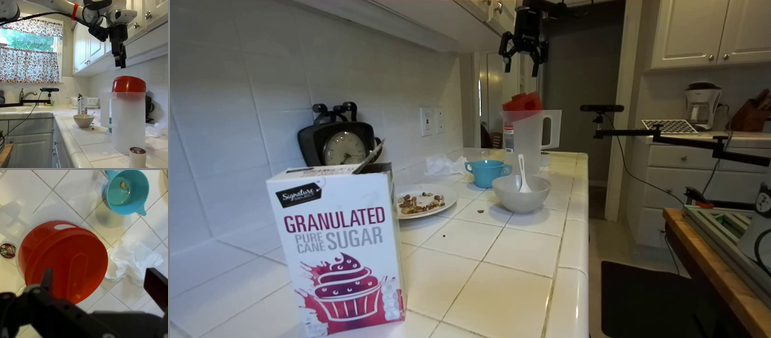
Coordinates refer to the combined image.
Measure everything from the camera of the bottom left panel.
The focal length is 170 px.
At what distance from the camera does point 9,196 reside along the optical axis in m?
0.392

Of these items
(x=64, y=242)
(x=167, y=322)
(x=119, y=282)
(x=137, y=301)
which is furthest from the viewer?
(x=137, y=301)

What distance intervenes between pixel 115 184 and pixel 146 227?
15.8cm

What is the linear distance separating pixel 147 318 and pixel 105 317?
23 mm

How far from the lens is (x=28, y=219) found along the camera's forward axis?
1.381ft

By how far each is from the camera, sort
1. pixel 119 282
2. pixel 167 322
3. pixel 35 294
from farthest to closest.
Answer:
pixel 119 282 > pixel 35 294 > pixel 167 322

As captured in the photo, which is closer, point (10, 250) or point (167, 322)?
point (167, 322)

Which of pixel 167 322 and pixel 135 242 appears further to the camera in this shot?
pixel 135 242

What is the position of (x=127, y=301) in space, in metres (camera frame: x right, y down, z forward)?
(0.146, 0.165, 0.604)

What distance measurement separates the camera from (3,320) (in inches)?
3.29

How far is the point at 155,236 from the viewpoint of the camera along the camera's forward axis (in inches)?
20.60

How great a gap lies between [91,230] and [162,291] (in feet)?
1.146

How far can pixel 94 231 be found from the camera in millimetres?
475

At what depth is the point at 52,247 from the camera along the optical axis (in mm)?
197

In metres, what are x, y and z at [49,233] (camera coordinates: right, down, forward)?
(-0.042, -0.025, 0.208)

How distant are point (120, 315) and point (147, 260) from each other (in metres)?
0.458

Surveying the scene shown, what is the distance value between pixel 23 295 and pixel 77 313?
1.86 inches

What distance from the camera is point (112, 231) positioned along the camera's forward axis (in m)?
0.486

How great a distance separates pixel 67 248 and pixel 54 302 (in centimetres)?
11.4

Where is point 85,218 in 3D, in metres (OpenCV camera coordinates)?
(0.002, -0.094, 0.454)

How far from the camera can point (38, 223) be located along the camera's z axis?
42.9cm

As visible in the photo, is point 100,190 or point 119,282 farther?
point 119,282

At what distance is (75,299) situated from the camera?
0.789 feet
